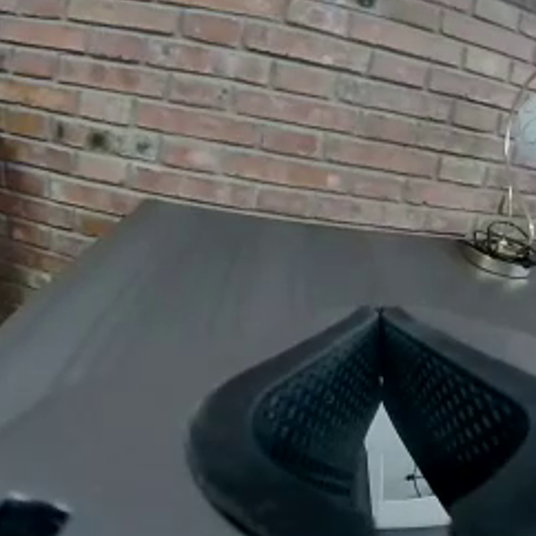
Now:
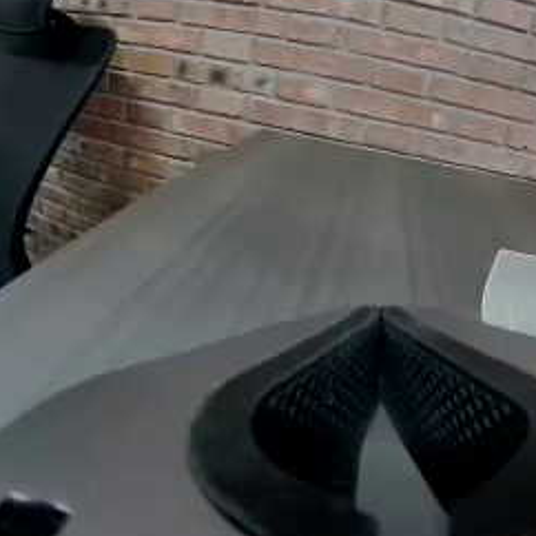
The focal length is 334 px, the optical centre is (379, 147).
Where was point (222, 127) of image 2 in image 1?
[105, 195]
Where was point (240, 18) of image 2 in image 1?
[119, 77]
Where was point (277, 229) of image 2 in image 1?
[151, 347]
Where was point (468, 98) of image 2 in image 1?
[362, 157]
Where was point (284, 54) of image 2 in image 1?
[167, 116]
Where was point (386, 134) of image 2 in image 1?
[280, 198]
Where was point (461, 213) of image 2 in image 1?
[353, 294]
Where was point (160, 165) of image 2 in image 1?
[43, 235]
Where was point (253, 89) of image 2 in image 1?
[135, 155]
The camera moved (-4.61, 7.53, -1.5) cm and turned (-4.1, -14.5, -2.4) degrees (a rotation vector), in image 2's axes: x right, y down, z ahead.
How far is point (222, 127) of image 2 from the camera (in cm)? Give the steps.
Same point in image 1: (105, 195)
Lens distortion: too large to triangulate
Depth by eye ~ 68.5 cm
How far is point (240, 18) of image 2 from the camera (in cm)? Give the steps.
Same point in image 1: (119, 77)
Lens distortion: too large to triangulate
Depth by eye ~ 63.2 cm
